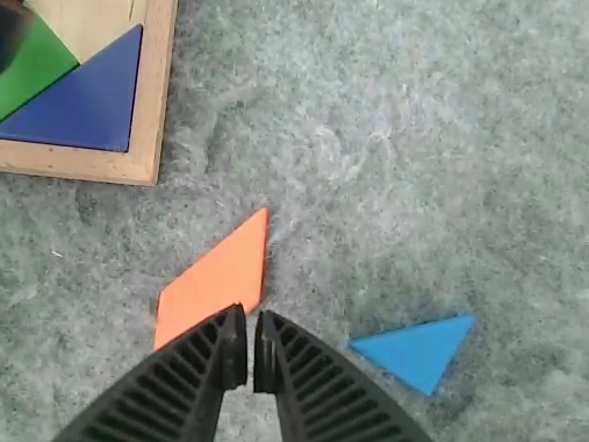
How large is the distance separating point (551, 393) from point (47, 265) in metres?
0.193

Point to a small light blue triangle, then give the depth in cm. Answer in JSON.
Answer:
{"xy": [417, 349], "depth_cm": 19.1}

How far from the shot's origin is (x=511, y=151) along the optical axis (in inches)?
8.43

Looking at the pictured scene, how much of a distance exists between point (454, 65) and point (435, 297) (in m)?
0.094

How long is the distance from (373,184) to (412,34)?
6.5 cm

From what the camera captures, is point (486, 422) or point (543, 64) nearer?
point (486, 422)

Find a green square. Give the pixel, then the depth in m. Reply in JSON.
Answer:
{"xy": [20, 71], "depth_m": 0.184}

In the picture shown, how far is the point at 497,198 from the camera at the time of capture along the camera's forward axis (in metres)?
0.210

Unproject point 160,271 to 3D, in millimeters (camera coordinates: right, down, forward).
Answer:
(-49, 19, 191)

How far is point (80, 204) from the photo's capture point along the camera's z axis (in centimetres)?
19.1

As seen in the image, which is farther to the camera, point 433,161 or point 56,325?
point 433,161

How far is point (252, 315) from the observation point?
189mm

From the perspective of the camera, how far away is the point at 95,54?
0.191 meters

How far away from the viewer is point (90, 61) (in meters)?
0.190

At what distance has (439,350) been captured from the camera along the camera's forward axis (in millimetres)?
192

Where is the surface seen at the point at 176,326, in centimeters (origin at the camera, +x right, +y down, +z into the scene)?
(-4.1, 3.6, 17.9)

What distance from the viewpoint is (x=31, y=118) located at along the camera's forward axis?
0.603 ft

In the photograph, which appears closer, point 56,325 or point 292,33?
point 56,325

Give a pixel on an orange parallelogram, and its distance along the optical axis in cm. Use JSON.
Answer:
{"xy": [216, 277], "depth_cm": 18.4}

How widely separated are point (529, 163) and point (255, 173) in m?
0.111
